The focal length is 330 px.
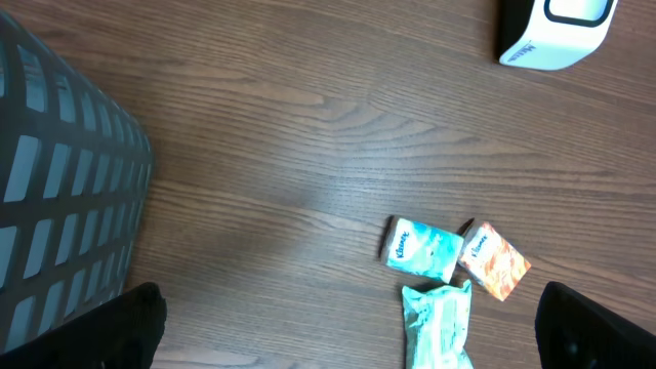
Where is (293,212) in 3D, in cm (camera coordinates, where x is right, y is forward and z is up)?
(-3.8, 35.4, -2.9)

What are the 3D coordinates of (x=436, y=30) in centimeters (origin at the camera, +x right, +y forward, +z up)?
(12.2, 37.7, 17.7)

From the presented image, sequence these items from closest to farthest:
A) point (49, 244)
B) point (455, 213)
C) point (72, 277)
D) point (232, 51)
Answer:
point (49, 244) → point (72, 277) → point (232, 51) → point (455, 213)

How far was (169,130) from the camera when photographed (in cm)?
33.6

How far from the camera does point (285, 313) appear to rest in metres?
0.353

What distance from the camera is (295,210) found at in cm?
35.4

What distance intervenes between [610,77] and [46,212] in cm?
56.4

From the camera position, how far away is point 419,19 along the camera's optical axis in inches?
14.74

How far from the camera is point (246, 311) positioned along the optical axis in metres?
0.347

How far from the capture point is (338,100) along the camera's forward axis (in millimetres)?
361

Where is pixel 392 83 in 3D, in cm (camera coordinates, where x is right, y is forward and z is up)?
(7.0, 37.0, 11.3)

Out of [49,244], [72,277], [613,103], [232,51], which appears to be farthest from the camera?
[613,103]

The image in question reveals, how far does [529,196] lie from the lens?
0.394 m

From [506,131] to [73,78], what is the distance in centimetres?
40.5

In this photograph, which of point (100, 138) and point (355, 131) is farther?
point (355, 131)

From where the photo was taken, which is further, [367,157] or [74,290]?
[367,157]

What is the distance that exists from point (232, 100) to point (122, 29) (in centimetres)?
12.7

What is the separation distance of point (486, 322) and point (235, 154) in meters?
0.343

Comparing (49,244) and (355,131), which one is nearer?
(49,244)

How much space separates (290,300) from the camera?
0.354 meters

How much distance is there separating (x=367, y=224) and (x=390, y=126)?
11.1cm

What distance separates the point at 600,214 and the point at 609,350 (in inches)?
17.32

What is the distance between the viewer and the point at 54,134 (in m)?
0.143
